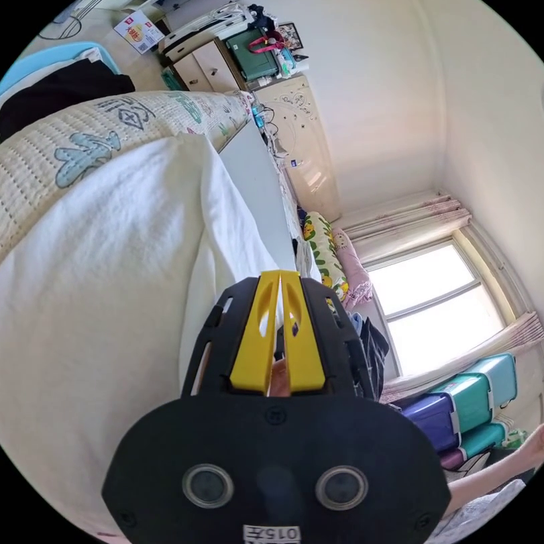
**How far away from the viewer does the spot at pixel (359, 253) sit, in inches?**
Close to 82 in.

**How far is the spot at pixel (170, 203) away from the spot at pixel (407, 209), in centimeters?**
Somewhere around 285 cm.

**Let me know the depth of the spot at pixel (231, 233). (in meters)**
Depth: 0.19 m.

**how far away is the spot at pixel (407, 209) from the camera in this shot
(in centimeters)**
It's about 207 cm away.

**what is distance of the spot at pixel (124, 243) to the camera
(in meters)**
Estimated at 0.09 m.

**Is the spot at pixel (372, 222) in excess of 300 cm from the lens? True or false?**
false

